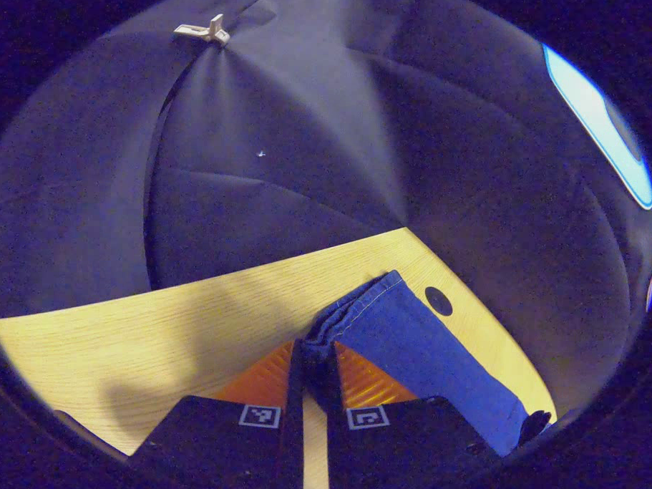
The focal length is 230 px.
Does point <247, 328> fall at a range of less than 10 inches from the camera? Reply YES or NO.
YES
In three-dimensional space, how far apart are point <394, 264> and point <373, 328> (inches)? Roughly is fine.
5
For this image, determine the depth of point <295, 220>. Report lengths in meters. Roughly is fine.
0.39
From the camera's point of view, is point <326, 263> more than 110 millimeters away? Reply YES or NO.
YES
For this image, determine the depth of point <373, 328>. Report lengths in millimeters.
166
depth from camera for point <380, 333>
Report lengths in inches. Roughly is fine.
6
